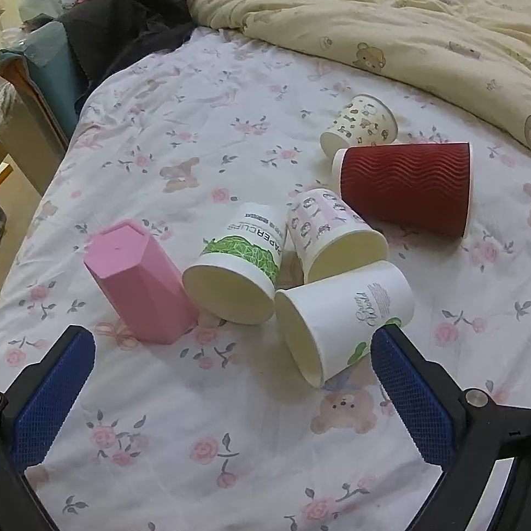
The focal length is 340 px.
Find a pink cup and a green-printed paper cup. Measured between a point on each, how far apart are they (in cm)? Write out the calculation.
Pink cup: pixel (140, 290), depth: about 22.4 cm
Green-printed paper cup: pixel (241, 264), depth: about 23.0 cm
Difference in the image plane: about 7.2 cm
Depth difference = 23.0 - 22.4 = 0.6 cm
Total distance = sqrt(difference in the image plane^2 + depth difference^2) = sqrt(7.2^2 + 0.6^2) = 7.2 cm
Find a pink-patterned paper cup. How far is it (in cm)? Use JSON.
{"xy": [328, 234], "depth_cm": 22.5}
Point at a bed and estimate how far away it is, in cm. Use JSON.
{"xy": [224, 459], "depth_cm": 19.4}
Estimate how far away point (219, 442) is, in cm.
20.4
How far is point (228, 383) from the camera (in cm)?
23.7
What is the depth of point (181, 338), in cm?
27.1
